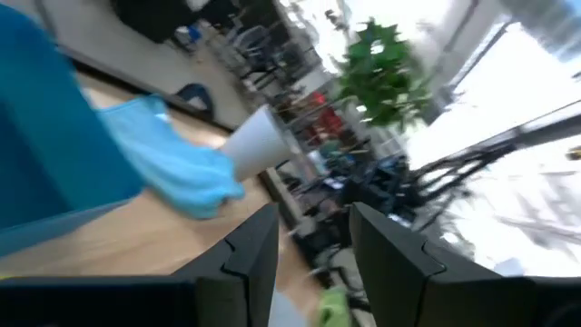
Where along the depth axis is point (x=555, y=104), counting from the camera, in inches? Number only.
107.8
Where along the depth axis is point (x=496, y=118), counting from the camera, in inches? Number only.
133.8
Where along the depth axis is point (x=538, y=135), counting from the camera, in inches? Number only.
116.3
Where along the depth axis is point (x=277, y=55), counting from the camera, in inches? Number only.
170.4
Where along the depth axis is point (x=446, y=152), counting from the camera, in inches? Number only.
170.8
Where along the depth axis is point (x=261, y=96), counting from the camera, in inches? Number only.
177.8
